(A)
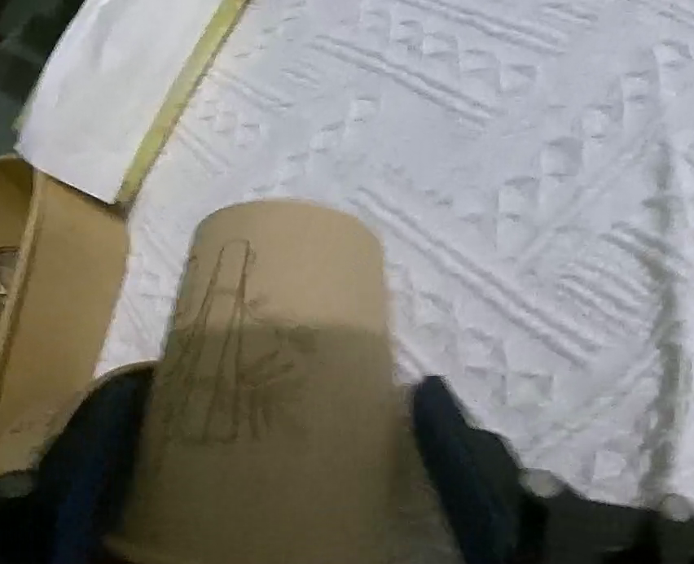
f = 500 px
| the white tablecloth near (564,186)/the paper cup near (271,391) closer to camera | The paper cup. |
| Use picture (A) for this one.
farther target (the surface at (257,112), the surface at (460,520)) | The surface at (257,112). |
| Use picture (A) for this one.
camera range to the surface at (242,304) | 0.101 meters. |
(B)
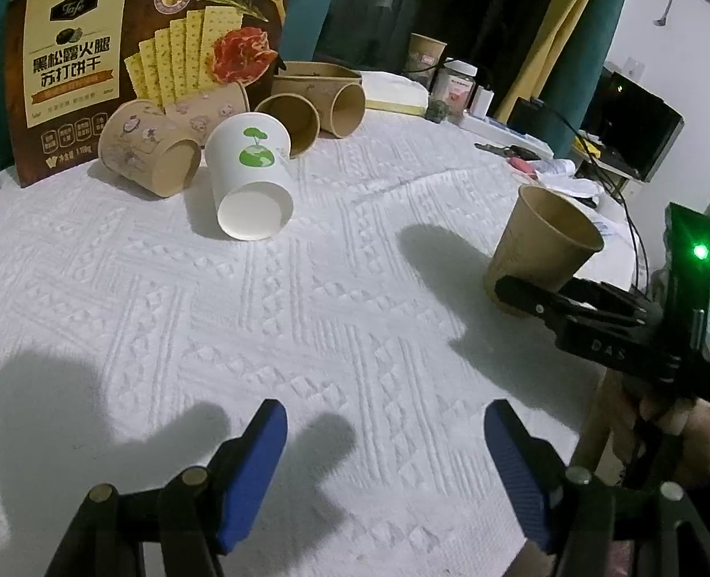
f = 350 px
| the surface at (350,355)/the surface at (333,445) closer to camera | The surface at (333,445). |
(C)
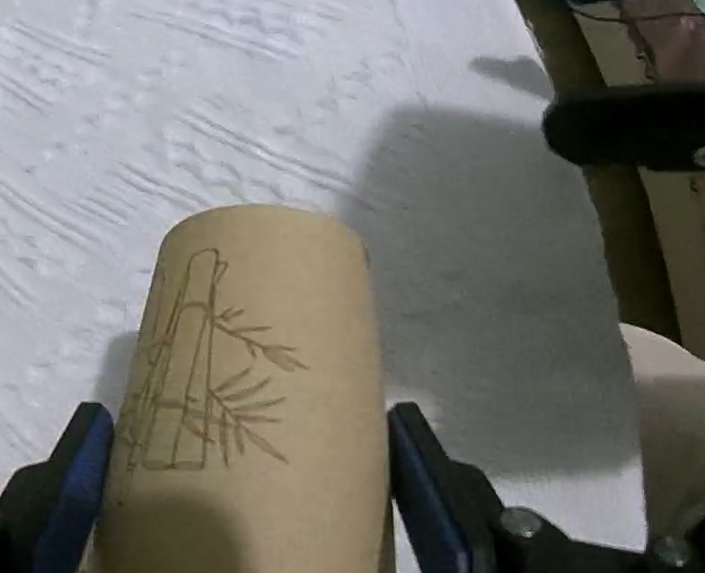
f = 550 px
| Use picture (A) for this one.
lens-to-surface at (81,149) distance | 0.197 meters. |
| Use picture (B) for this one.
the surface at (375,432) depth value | 0.164 meters. |
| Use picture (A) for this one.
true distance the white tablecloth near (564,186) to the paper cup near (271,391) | 0.100 meters. |
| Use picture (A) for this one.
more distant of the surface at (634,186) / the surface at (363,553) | The surface at (634,186). |
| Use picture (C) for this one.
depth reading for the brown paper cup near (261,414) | 0.092 meters. |
